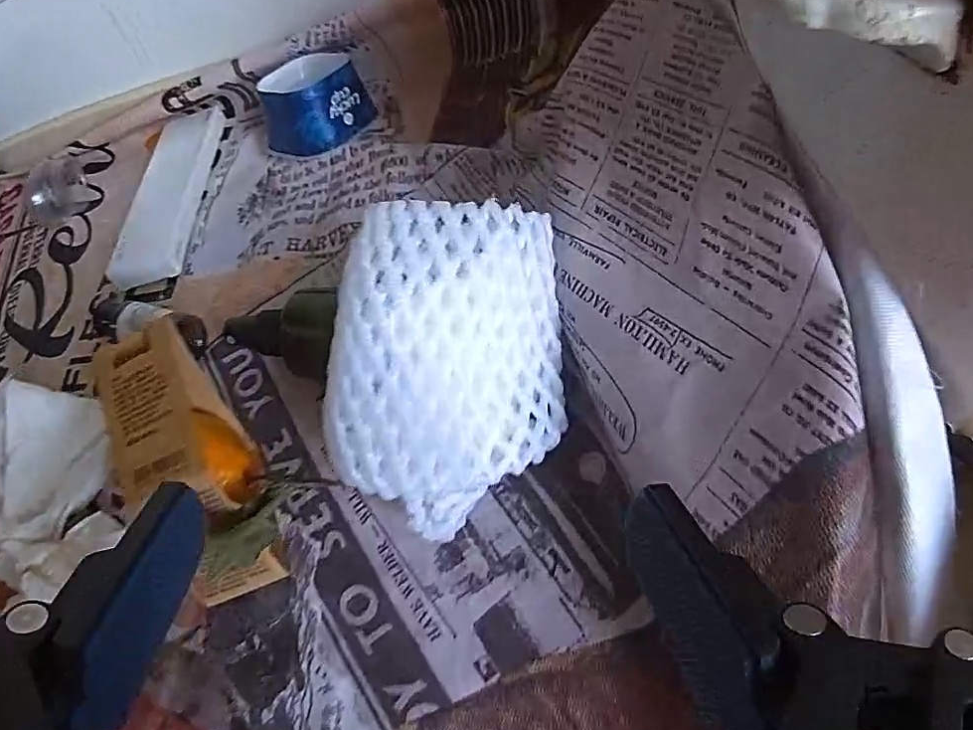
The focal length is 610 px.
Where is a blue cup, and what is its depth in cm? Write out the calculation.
Position in the image: (314, 99)
Edge pixels: (267, 125), (361, 81)
Apparent span = √((361 - 267)² + (125 - 81)²) = 104 px
Physical span ≈ 6.2 cm
Distance = focal length · physical span / apparent span = 610 · 6.2 / 104 = 36.4 cm
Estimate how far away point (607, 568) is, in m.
0.20
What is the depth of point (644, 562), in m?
0.10
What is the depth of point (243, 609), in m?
0.22
